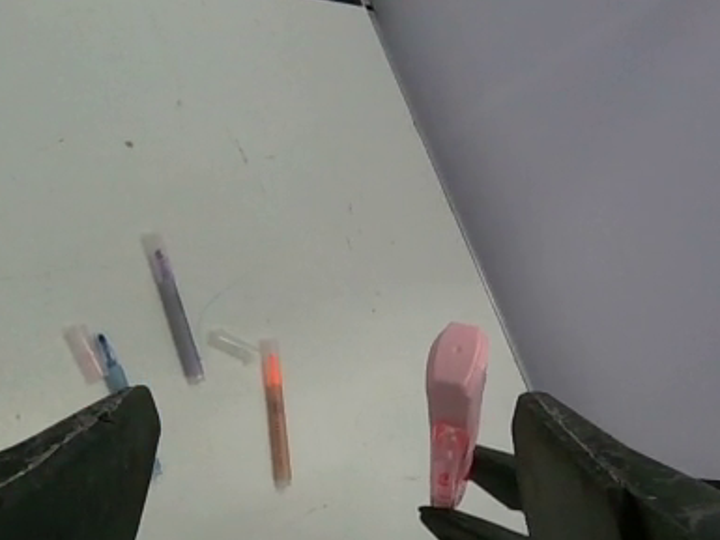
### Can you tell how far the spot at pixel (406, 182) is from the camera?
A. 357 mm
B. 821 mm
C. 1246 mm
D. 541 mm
B.

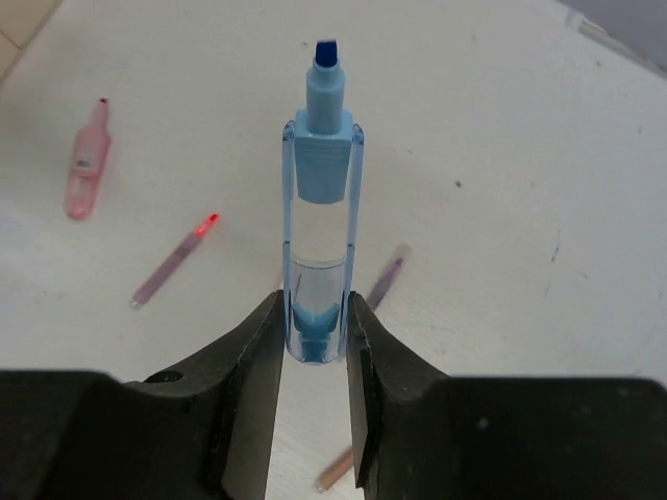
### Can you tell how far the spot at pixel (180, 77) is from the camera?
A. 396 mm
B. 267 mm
A.

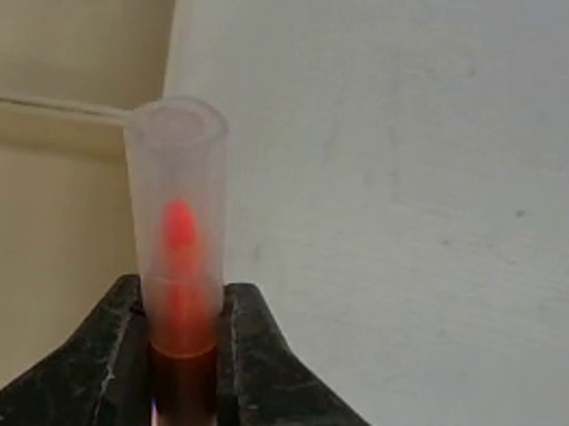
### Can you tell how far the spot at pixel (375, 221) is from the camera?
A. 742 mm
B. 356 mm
B.

